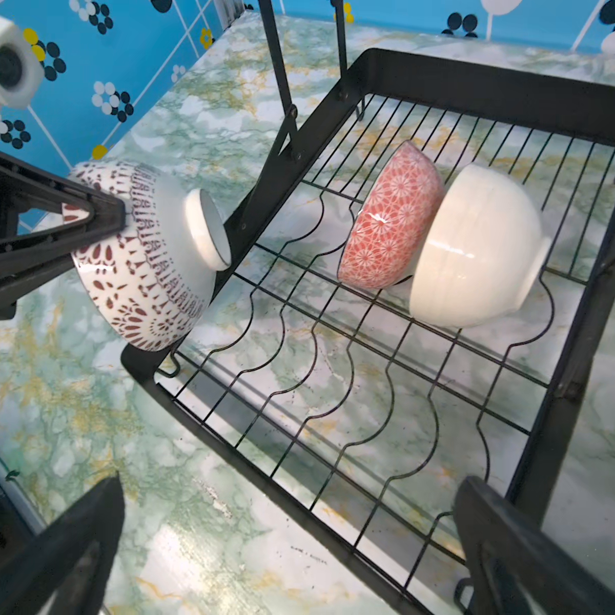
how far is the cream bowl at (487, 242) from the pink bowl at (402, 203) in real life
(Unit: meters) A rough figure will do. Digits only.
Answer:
0.06
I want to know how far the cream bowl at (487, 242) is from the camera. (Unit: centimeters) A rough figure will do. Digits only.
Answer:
21
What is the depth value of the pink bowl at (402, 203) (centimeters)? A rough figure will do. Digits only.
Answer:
24
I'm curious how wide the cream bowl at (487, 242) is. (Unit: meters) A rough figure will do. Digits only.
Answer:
0.07
